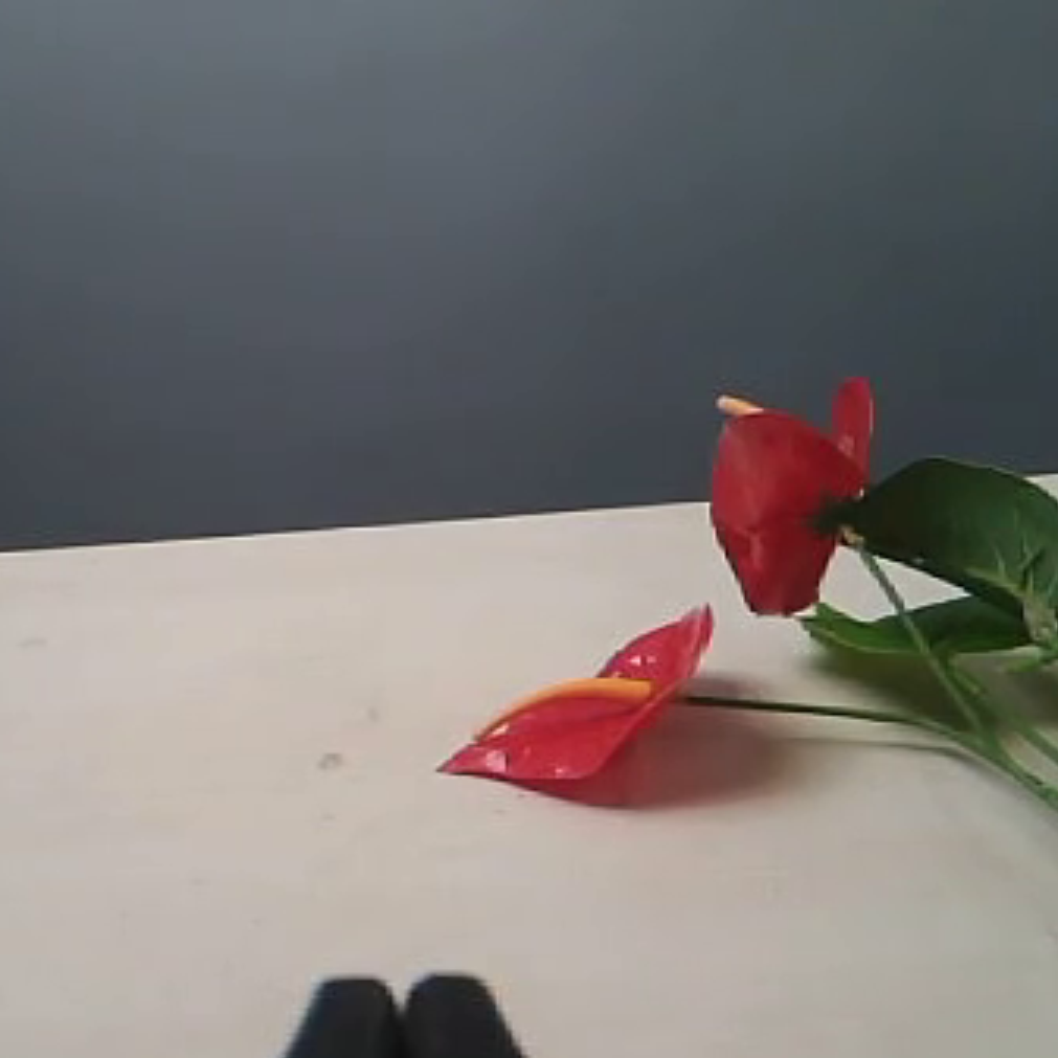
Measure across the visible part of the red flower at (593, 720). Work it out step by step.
Actual size: about 2.8 cm
Edges: (573, 683), (612, 755)
Apparent size = sqrt((612 - 573)^2 + (755 - 683)^2) = 82 px
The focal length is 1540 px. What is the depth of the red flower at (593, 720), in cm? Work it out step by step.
Distance = focal length * actual size / apparent size = 1540 * 2.8 / 82 = 52.6 cm
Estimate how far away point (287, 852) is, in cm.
49.5
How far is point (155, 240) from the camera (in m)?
1.025
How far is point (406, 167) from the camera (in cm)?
100.2
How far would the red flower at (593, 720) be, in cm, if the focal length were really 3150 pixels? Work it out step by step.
Distance = focal length * actual size / apparent size = 3150 * 2.8 / 82 = 107.6 cm
